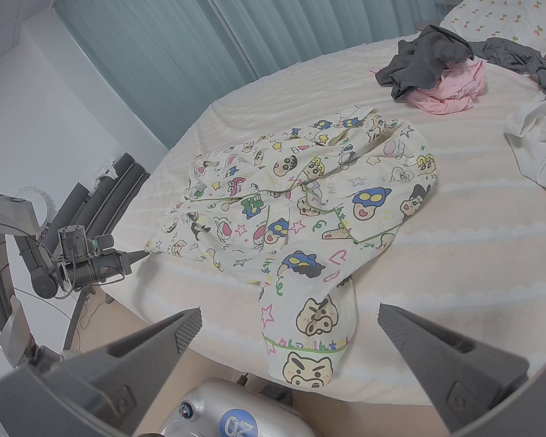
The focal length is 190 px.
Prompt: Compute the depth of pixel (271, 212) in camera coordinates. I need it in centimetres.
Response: 33.1cm.

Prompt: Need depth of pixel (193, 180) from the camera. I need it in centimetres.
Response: 53.1cm.

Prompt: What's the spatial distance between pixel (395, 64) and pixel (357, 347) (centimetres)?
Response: 60.8cm.

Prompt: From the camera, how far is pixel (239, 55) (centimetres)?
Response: 126.8cm.

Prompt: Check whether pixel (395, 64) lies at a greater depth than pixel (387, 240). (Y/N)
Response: Y.

